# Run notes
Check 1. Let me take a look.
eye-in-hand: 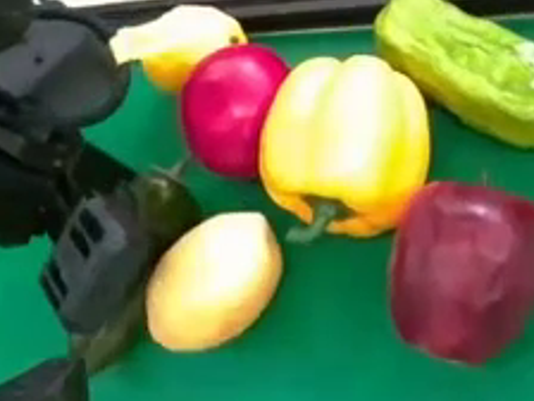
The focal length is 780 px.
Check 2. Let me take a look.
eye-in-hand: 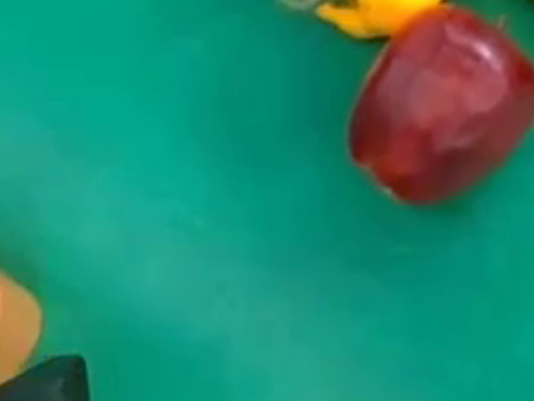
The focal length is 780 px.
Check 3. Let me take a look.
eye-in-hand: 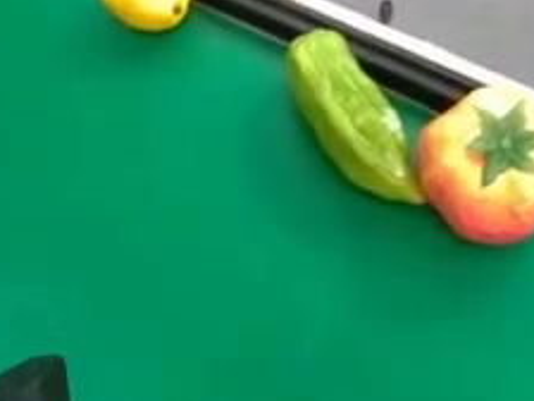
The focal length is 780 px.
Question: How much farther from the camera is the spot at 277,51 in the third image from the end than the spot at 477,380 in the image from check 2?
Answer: 5.9 in

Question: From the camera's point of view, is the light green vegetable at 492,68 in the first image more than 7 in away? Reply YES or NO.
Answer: YES

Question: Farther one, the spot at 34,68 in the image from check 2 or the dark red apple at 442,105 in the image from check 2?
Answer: the spot at 34,68 in the image from check 2

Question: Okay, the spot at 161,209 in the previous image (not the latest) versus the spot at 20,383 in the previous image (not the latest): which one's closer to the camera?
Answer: the spot at 20,383 in the previous image (not the latest)

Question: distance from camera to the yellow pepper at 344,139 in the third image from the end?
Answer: approx. 13.6 in

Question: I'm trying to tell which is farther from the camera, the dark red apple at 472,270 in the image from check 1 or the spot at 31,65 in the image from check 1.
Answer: the spot at 31,65 in the image from check 1

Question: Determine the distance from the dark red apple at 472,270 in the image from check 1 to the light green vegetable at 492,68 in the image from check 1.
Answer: approx. 3.9 in

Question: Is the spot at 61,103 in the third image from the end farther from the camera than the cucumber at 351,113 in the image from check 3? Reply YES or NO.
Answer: NO

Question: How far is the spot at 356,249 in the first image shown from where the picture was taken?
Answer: approx. 15.8 in

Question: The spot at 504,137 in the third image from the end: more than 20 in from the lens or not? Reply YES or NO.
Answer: NO

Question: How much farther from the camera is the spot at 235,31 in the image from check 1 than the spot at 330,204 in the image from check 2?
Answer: 3.5 in

